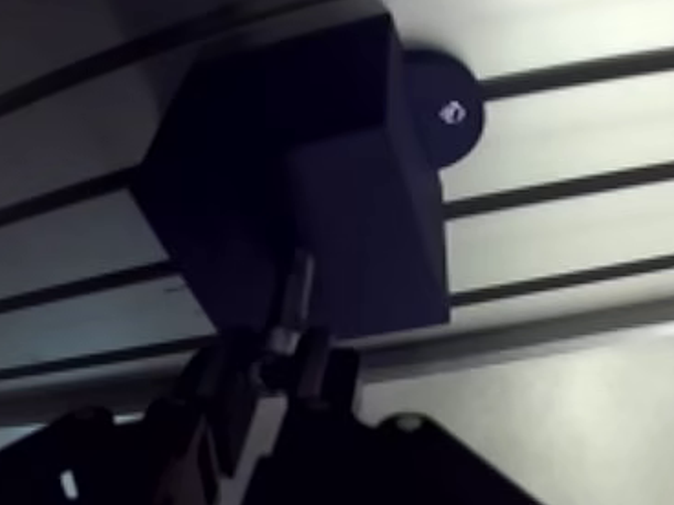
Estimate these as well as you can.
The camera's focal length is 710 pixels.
1. Okay, the spot at pixel (515, 6) versus the spot at pixel (630, 227): which one's closer to the camera?
the spot at pixel (515, 6)
2. Need depth of the dark disc seen at (444, 108) from the camera. A rough figure will do. Write numbers in words.
twenty-three centimetres
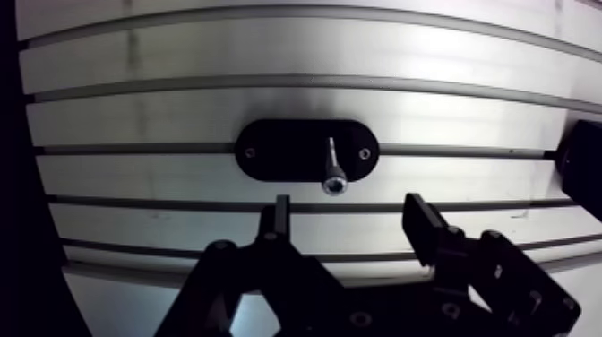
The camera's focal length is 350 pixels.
3. Need depth of the black oval plate seen at (268, 151) from the camera. A rough figure will do. Write numbers in words.
twenty-four centimetres
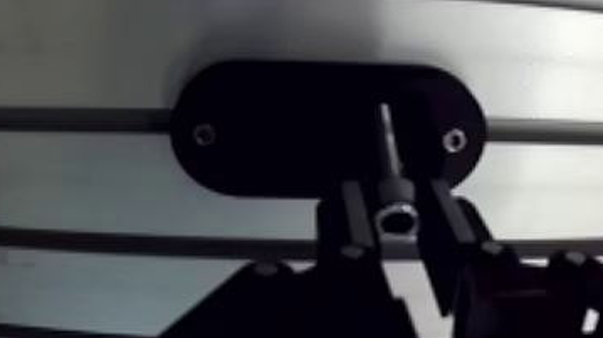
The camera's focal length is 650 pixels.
4. Need depth of the spot at pixel (44, 103) from the camera. A rough figure will do. Write numbers in words.
twenty-one centimetres
